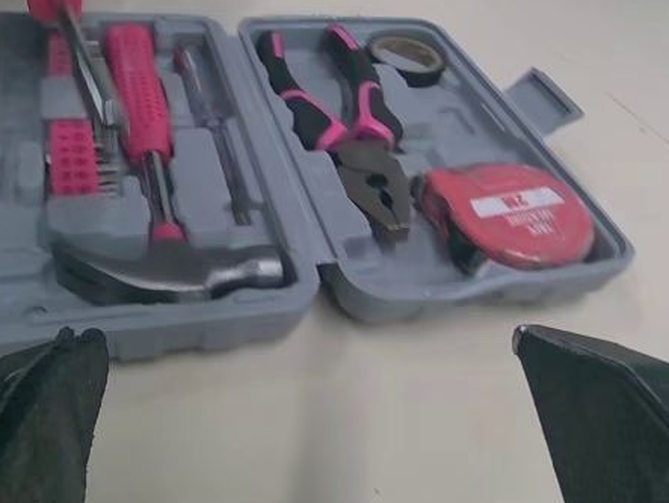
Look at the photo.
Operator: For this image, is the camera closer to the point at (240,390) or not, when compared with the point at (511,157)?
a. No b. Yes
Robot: b.
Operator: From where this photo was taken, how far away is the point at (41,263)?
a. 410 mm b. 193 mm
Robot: b.
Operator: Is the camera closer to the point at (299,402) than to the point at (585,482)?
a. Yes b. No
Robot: b.
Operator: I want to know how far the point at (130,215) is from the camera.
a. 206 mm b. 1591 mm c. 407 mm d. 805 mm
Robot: a.
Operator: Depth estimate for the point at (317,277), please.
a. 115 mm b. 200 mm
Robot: b.
